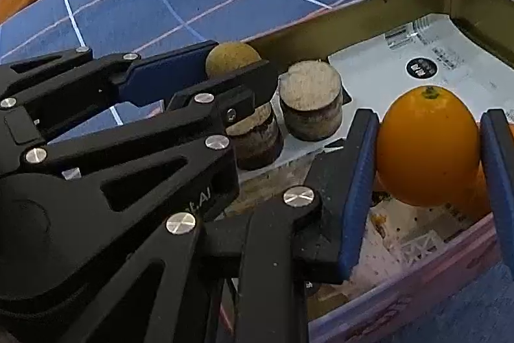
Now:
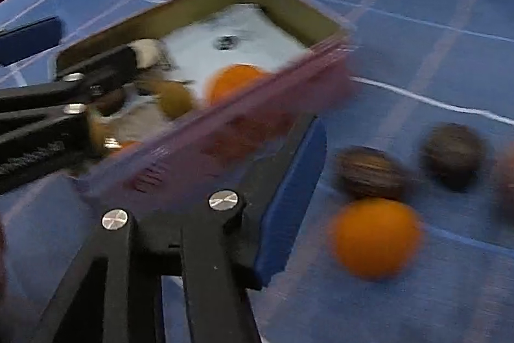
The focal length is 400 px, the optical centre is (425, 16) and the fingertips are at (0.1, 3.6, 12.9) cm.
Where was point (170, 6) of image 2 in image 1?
[342, 13]
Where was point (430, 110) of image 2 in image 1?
out of view
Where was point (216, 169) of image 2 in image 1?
[469, 278]
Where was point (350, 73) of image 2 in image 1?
out of view
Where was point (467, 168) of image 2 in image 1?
out of view
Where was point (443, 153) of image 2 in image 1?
out of view
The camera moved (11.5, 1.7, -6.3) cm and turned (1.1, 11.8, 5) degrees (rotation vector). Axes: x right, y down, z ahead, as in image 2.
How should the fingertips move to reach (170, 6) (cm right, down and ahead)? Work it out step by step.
Same point in image 1: (342, 13)
Lens distortion: too large to triangulate
Depth by eye ≈ 27.7 cm
Right of the camera ≈ -20.8 cm
Down from the camera ≈ -0.9 cm
From the fingertips = (right, down, depth) − fingertips = (-20.8, -0.9, 27.7) − (0.1, 3.6, 12.9) = (-20.9, -4.5, 14.8) cm
Would closing now pinch that exact spot? no
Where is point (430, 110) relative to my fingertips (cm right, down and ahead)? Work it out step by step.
Same point in image 1: out of view, so can't triangulate
Depth by eye ≈ 25.6 cm
Right of the camera = (x − centre x) × depth ÷ focal length = (430 − 425) × 25.6 ÷ 400 = 0.3 cm
Down from the camera = (y − centre y) × depth ÷ focal length = (110 − 16) × 25.6 ÷ 400 = 6.0 cm
From the fingertips = (right, down, depth) − fingertips = (0.3, 6.0, 25.6) − (0.1, 3.6, 12.9) = (0.2, 2.4, 12.7) cm
Would closing now pinch that exact spot? no
